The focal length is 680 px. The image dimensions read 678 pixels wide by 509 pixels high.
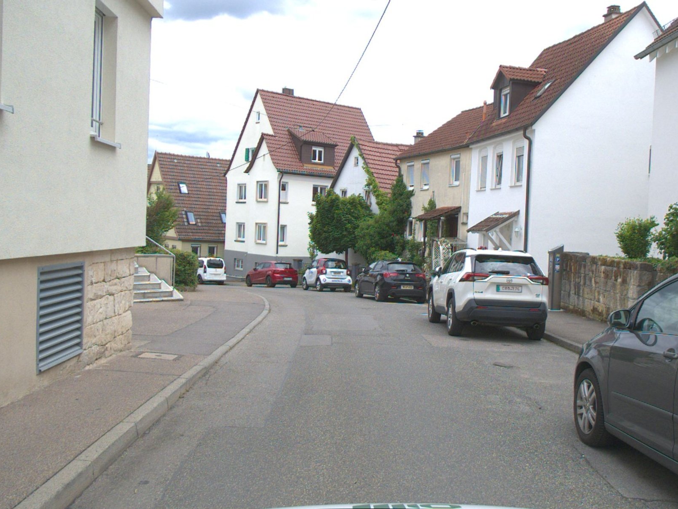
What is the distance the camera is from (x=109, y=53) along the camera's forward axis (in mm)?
8182

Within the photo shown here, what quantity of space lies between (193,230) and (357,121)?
15989mm

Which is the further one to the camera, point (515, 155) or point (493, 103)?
point (493, 103)

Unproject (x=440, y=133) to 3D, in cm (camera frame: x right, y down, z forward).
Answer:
(520, -592, 3502)

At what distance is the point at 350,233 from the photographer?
3783 cm

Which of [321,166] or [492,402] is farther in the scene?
[321,166]

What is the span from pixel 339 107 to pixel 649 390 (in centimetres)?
5233

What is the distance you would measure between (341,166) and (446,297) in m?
28.6

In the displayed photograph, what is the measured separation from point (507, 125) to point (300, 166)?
25181 millimetres

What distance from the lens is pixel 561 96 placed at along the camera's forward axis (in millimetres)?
23027

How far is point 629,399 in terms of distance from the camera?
5.05m

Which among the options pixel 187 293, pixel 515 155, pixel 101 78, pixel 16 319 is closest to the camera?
pixel 16 319

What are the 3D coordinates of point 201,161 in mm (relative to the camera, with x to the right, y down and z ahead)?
(-12207, -7896, 61676)

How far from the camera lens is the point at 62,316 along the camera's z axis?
23.2 feet

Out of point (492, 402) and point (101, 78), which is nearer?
point (492, 402)

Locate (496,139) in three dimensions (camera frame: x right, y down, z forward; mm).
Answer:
(6028, -4188, 25889)

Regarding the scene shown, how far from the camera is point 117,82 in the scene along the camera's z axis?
26.9 ft

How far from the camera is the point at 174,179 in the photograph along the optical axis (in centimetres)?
5888

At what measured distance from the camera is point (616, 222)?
23330mm

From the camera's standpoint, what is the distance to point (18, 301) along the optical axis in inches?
236

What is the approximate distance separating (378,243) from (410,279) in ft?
36.8

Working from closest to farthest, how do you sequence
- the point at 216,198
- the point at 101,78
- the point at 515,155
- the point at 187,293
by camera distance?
1. the point at 101,78
2. the point at 187,293
3. the point at 515,155
4. the point at 216,198

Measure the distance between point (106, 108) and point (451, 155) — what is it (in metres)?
23.8
